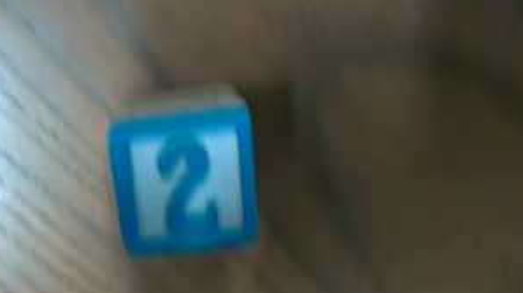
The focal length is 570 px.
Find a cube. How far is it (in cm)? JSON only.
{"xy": [178, 142], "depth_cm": 11.9}
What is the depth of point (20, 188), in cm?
15.2
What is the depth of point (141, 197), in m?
0.12
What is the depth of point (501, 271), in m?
0.17
